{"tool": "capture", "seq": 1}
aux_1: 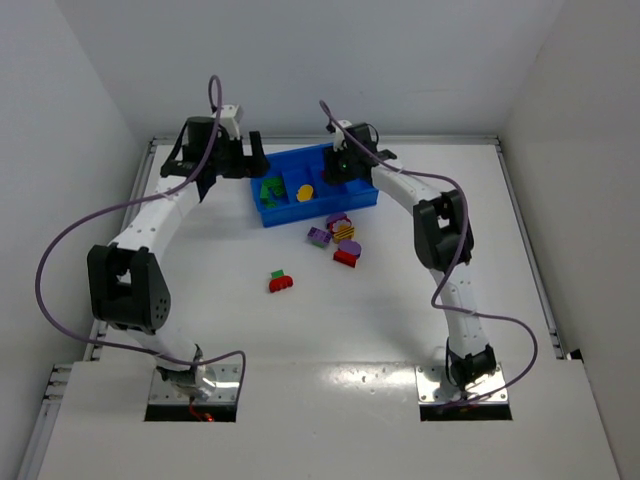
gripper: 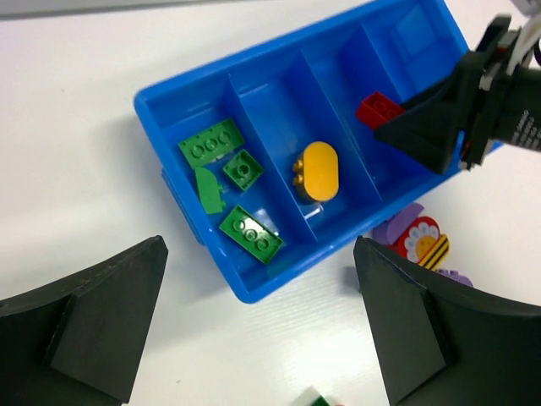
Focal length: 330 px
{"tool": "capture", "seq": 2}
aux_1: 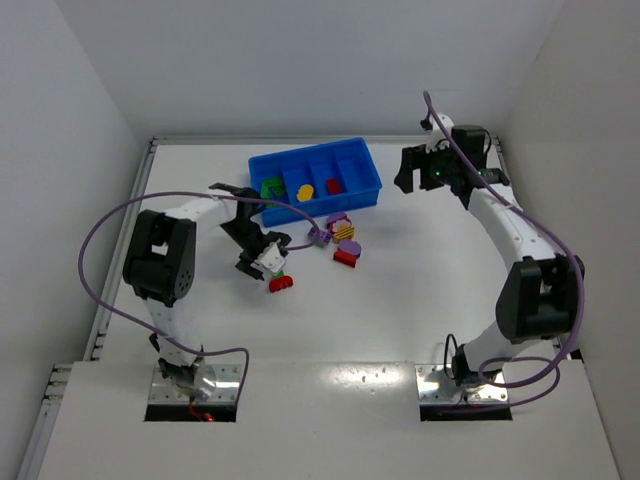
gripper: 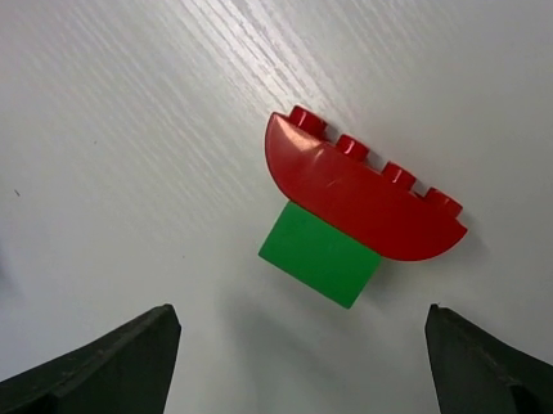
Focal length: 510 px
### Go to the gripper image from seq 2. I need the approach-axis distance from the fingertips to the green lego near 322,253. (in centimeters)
1.4 cm

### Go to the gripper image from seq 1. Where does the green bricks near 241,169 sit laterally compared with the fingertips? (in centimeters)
2.6 cm to the left

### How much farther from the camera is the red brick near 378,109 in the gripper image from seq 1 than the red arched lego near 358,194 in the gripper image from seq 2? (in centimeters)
19.4 cm

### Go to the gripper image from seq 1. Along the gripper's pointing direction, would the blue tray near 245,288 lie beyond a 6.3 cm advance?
no

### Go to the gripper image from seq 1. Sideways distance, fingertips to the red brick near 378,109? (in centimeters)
11.5 cm to the right

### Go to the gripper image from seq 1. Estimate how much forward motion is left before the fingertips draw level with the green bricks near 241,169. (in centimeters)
17.4 cm

